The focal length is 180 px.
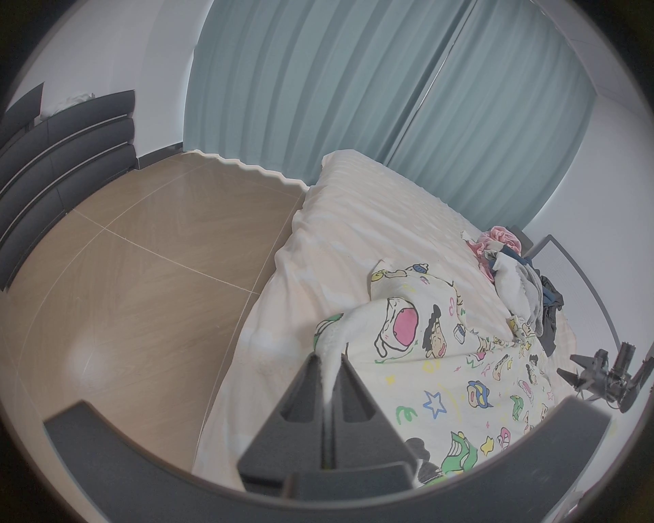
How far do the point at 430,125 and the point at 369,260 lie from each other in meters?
1.295

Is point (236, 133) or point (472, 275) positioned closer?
point (472, 275)

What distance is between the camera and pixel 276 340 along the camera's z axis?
0.436ft

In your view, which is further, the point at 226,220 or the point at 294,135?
the point at 294,135

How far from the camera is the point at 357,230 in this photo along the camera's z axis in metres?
0.276

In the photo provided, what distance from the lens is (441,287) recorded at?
0.518 feet

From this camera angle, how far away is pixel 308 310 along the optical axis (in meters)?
0.151

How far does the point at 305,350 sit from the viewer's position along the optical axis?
0.124 meters

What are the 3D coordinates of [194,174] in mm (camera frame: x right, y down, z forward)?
(-894, -592, 951)

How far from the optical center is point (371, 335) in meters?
0.100

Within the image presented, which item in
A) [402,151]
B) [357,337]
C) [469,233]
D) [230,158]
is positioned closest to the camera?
[357,337]

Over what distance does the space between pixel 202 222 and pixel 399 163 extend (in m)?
1.280

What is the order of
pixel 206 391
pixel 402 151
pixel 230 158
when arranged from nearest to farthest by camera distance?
pixel 206 391 < pixel 402 151 < pixel 230 158

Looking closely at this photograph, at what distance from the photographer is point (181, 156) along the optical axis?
1.070 meters

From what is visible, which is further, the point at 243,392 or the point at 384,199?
the point at 384,199

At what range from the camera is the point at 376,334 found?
0.333ft

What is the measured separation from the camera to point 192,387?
0.326m

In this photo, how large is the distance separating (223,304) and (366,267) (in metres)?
0.509

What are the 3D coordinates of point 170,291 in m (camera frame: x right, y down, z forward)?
(-0.513, 0.099, 0.462)

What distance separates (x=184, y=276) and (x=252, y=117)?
1195 millimetres

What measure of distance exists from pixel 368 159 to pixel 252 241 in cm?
70.8

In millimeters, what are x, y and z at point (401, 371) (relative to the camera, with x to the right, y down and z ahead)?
(48, 71, 97)

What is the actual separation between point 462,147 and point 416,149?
0.371m
